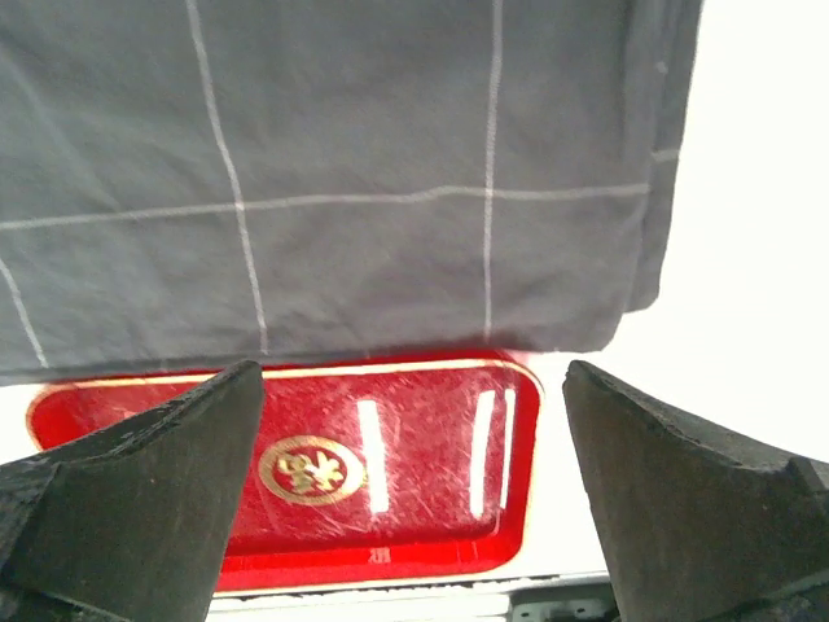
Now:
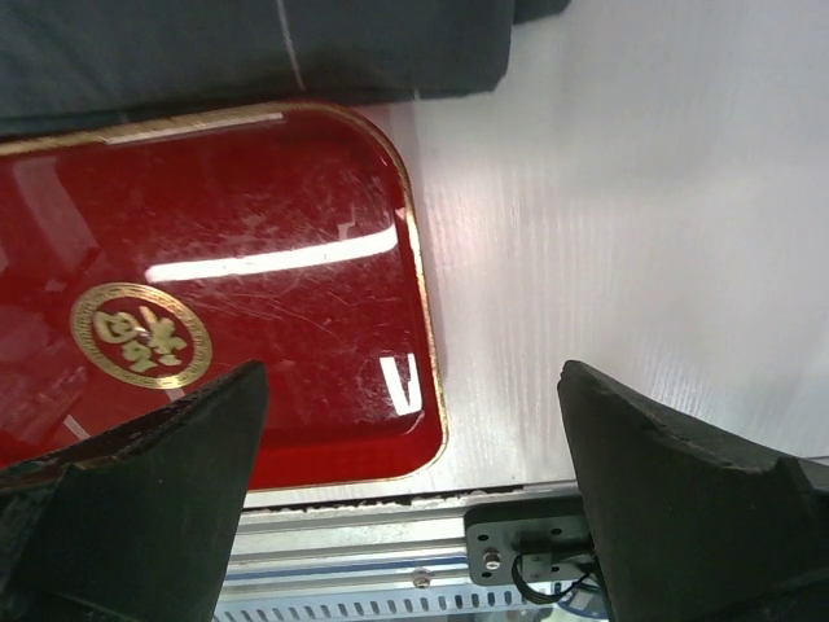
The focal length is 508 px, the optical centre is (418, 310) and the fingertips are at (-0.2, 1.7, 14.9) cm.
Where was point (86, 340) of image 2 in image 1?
[267, 471]
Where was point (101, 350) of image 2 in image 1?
[275, 478]
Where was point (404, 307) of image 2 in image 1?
[510, 460]
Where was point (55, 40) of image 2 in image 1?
[341, 313]
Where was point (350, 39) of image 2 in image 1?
[525, 324]
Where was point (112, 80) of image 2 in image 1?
[369, 336]
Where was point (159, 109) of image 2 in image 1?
[393, 351]
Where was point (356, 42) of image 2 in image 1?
[529, 325]
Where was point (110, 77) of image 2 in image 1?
[369, 334]
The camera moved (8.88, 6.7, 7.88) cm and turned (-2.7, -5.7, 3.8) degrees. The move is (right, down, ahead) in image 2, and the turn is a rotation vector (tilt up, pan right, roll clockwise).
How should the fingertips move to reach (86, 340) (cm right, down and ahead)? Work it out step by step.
In image 1: (267, 471)
Lens distortion: small
With the camera's turn undone = (267, 471) rotated by (2.7, 5.7, -3.8) degrees = (332, 449)
Shift in x = 332 − 86 = 246 px
Pixels from centre = 332 − 418 = -86 px
Depth = (focal length × move right − pixels from centre × move ahead) ÷ shift = (508 × 8.88 − (-86) × 7.88) ÷ 246 = (4511.04 − (-677.68)) ÷ 246 = 5188.72 ÷ 246 = 21.1 cm
Right of the camera ≈ -14.0 cm
Down from the camera ≈ 1.2 cm
Offset = (right, down, depth) − fingertips = (-14.0, 1.2, 21.1) − (-0.2, 1.7, 14.9) = (-13.8, -0.5, 6.2) cm
Between the fingers? no
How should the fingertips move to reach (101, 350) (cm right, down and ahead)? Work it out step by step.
In image 1: (275, 478)
Lens distortion: small
With the camera's turn undone = (275, 478) rotated by (2.7, 5.7, -3.8) degrees = (340, 456)
Shift in x = 340 − 101 = 239 px
Pixels from centre = 340 − 418 = -78 px
Depth = (focal length × move right − pixels from centre × move ahead) ÷ shift = (508 × 8.88 − (-78) × 7.88) ÷ 239 = (4511.04 − (-614.64)) ÷ 239 = 5125.68 ÷ 239 = 21.4 cm
Right of the camera = (x − centre x) × depth ÷ focal length = (101 − 418) × 21.4 ÷ 508 = -13.4 cm
Down from the camera = (y − centre y) × depth ÷ focal length = (350 − 310) × 21.4 ÷ 508 = 1.7 cm
Offset = (right, down, depth) − fingertips = (-13.4, 1.7, 21.4) − (-0.2, 1.7, 14.9) = (-13.2, 0.0, 6.5) cm
Between the fingers? no
